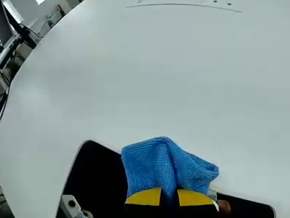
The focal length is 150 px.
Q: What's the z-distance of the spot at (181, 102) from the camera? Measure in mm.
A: Roughly 163 mm from the viewpoint.
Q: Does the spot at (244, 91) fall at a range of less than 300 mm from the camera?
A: yes
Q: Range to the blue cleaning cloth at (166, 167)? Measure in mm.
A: Approximately 103 mm.
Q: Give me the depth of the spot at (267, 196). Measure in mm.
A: That's 90 mm.
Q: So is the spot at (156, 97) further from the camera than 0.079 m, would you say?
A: yes
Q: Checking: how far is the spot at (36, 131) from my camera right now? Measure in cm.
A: Roughly 22 cm from the viewpoint.
